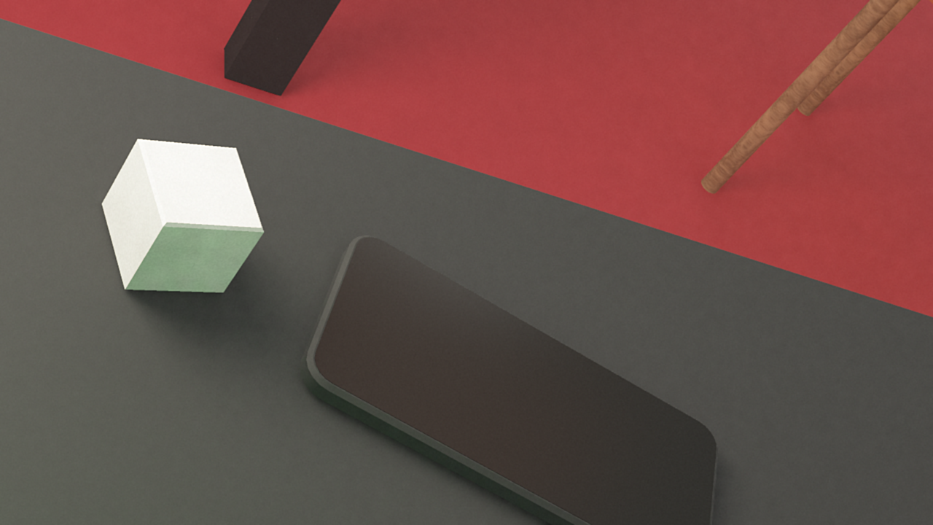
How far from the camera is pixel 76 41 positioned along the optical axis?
1.748 m

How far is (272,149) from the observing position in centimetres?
53.2

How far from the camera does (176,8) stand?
6.144 ft

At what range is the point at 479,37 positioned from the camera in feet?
7.122

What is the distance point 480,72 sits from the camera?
6.953ft

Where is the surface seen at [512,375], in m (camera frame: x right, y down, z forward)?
(0.015, 0.038, 0.510)

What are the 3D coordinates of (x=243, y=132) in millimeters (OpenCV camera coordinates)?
(-77, -45, 529)

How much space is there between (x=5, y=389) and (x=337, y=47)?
1.603m

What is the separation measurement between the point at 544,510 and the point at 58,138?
0.632 ft

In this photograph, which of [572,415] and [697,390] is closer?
[572,415]

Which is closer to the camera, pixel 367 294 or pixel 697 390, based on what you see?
pixel 367 294

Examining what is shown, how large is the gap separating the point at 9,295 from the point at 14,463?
2.18 inches

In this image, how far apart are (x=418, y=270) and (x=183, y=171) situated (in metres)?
0.097

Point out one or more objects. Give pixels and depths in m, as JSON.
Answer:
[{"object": "block", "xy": [181, 217], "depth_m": 0.443}]

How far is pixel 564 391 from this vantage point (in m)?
0.519

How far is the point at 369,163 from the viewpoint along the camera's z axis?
0.553 metres

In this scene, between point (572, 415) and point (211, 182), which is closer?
point (211, 182)

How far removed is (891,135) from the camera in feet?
8.631
